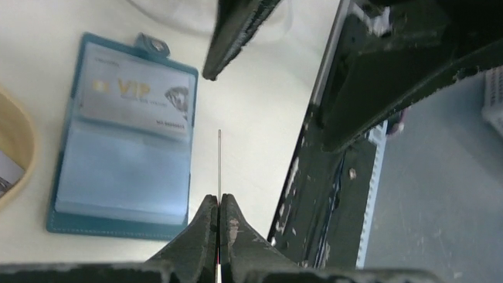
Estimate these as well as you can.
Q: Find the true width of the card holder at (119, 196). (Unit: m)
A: 0.100 metres
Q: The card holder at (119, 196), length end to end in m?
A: 0.156 metres
